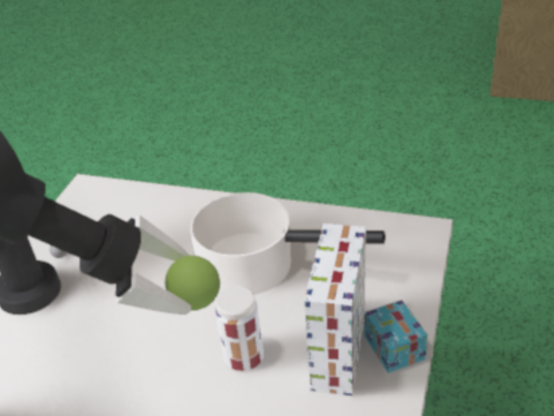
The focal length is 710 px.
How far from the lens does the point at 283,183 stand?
8.290 feet

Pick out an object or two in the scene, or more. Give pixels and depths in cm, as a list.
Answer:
- box [396, 335]: 103.3 cm
- jar [240, 329]: 101.0 cm

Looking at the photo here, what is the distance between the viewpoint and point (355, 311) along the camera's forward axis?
3.178ft

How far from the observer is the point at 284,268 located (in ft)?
4.00

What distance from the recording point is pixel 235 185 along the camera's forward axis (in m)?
2.54

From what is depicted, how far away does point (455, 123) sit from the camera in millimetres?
2758

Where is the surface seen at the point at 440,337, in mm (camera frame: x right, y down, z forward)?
(449, 354, 1919)

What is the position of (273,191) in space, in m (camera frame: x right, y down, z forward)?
(-0.012, -0.056, 2.493)

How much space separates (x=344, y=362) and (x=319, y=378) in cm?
5.8

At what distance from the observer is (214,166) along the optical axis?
264.4 cm

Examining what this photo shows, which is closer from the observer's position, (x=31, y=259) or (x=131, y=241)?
(x=131, y=241)

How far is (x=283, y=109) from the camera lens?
293.0 centimetres

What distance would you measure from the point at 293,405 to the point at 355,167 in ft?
5.36

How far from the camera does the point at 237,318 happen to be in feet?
3.28

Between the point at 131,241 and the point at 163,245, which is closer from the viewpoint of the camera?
the point at 131,241

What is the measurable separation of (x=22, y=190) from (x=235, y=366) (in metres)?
0.53

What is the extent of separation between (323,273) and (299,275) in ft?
0.92
